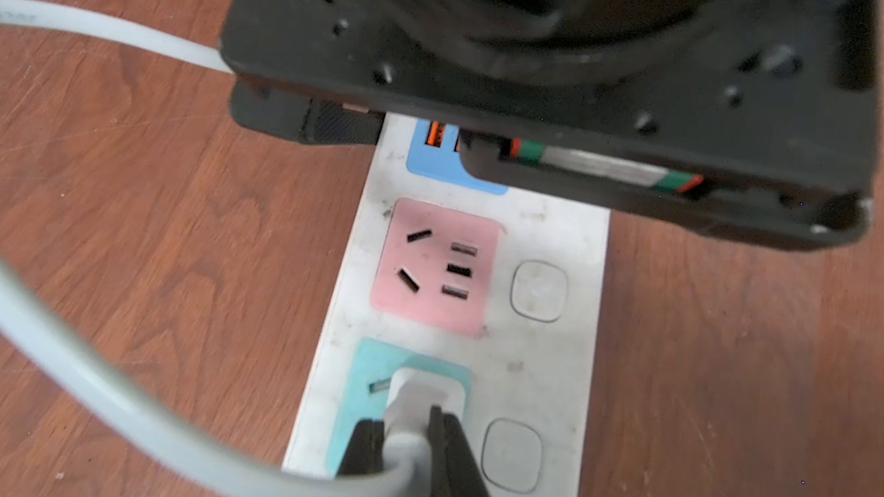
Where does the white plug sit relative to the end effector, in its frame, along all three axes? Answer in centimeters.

The white plug is 0.1cm left, 0.1cm up and 1.3cm forward.

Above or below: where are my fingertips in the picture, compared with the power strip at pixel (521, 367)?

The fingertips appear below the power strip at pixel (521, 367) in the picture.

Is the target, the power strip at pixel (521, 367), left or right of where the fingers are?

Right.

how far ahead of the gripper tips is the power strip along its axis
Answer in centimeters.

3.2cm ahead.

